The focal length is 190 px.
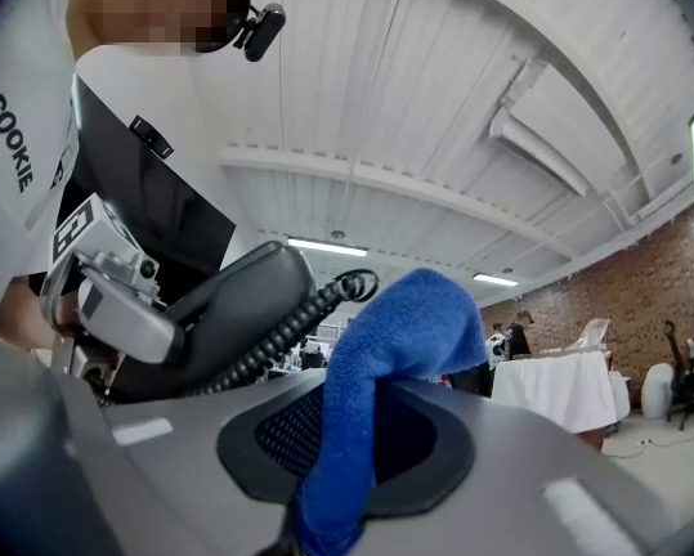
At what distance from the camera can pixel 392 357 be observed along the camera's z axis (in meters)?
0.081

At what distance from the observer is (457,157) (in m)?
1.578

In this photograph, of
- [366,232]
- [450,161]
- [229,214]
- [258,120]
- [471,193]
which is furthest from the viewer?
[366,232]

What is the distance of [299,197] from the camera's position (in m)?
2.411

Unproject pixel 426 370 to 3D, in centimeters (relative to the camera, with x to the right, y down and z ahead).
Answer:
(3.9, 4.6, 8.7)

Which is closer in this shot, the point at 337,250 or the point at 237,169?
the point at 237,169

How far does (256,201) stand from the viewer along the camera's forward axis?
253.2 centimetres

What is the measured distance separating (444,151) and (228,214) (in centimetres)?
257.6

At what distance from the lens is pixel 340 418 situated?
0.078 m

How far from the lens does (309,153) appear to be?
5.885 ft

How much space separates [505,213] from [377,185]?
1.755m

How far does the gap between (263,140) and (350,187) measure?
1.082m

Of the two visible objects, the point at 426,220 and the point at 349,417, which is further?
the point at 426,220

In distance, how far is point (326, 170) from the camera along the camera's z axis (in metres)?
1.783

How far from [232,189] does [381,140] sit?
1.902 m

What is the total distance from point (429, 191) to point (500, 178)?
2.746ft

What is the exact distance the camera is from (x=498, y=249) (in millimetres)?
2759

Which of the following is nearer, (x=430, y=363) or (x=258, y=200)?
(x=430, y=363)

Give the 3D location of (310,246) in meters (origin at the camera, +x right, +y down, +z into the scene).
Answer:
(-0.513, -0.448, 2.716)

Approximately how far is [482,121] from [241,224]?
123.53 inches

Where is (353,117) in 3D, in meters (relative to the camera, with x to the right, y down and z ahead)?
(0.049, -1.388, 1.400)

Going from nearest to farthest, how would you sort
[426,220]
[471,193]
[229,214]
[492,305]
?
[471,193]
[229,214]
[426,220]
[492,305]

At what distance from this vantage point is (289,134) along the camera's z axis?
159.0cm
